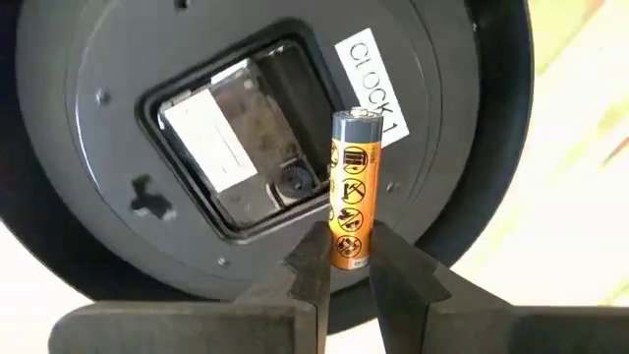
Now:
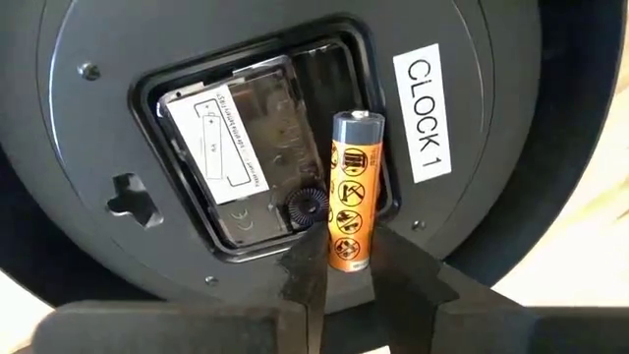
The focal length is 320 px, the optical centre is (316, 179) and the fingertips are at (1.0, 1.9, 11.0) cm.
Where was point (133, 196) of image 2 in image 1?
[148, 192]
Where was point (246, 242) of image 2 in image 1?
[247, 223]
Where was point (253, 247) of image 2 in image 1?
[253, 228]
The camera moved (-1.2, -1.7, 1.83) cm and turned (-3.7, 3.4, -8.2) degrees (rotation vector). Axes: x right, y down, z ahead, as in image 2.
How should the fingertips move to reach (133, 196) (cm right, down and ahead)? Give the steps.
In image 1: (148, 192)
Lens distortion: small
With the camera's turn undone = (148, 192) rotated by (3.7, -3.4, 8.2) degrees = (124, 145)
Parallax in y = 145 - 196 = -51 px
Pixels from centre = 145 - 179 = -34 px
Depth = (focal length * move down - pixels from centre * move ahead) / parallax = (320 * (-1.7) - (-34) * 1.83) / (-51) = (-544 - (-62.22)) / (-51) = -481.78 / (-51) = 9.4 cm
Right of the camera = (x - centre x) * depth / focal length = (133 - 316) * 9.4 / 320 = -5.4 cm
Down from the camera = (y - centre y) * depth / focal length = (196 - 179) * 9.4 / 320 = 0.5 cm
From the fingertips = (right, down, depth) - fingertips = (-5.4, 0.5, 9.4) - (1.0, 1.9, 11.0) = (-6.4, -1.4, -1.6) cm
Between the fingers? no
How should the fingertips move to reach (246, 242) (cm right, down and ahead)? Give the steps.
In image 1: (247, 223)
Lens distortion: small
With the camera's turn undone = (247, 223) rotated by (3.7, -3.4, 8.2) degrees = (223, 191)
Parallax in y = 191 - 242 = -51 px
Pixels from centre = 191 - 179 = 12 px
Depth = (focal length * move down - pixels from centre * move ahead) / parallax = (320 * (-1.7) - 12 * 1.83) / (-51) = (-544 - 21.96) / (-51) = -565.96 / (-51) = 11.1 cm
Right of the camera = (x - centre x) * depth / focal length = (246 - 316) * 11.1 / 320 = -2.4 cm
Down from the camera = (y - centre y) * depth / focal length = (242 - 179) * 11.1 / 320 = 2.2 cm
From the fingertips = (right, down, depth) - fingertips = (-2.4, 2.2, 11.1) - (1.0, 1.9, 11.0) = (-3.4, 0.3, 0.1) cm
Between the fingers? maybe
